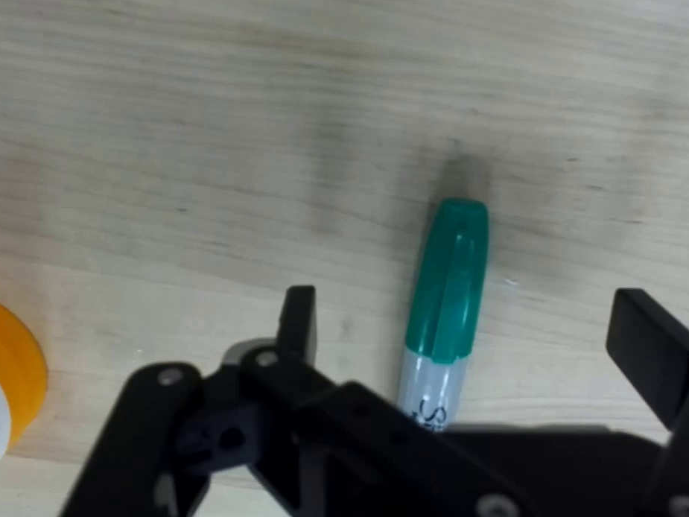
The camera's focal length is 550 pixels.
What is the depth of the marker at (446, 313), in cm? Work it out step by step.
Real size ≈ 2.1 cm
Edges: (409, 306), (477, 319)
Size in the image = √((477 - 409)² + (319 - 306)²) = 69 px
Distance = focal length × real size / size in the image = 550 × 2.1 / 69 = 16.7 cm
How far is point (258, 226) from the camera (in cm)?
17.7
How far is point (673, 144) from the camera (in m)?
0.17
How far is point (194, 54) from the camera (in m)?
0.16
